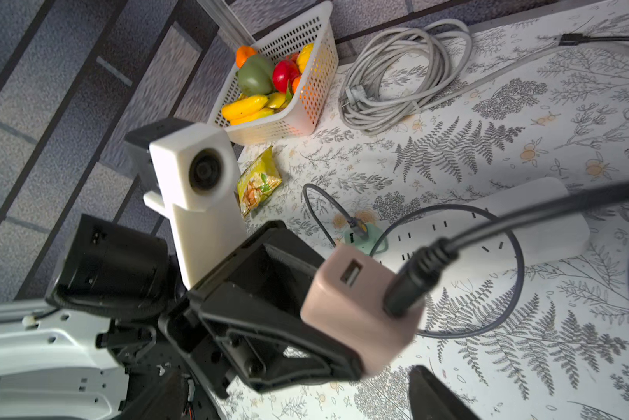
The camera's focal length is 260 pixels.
Is it a move to the right to line the TCP up with the white power strip at (555, 239)? Format: JSON Answer: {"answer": true}
Is the fingertip distance to the pink charger block at (342, 307) shorter than 50 millimetres? Format: JSON Answer: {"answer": true}
Would the hand remain short of the white power strip at (555, 239) following a 300 millimetres forward move along its axis? Format: JSON Answer: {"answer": false}
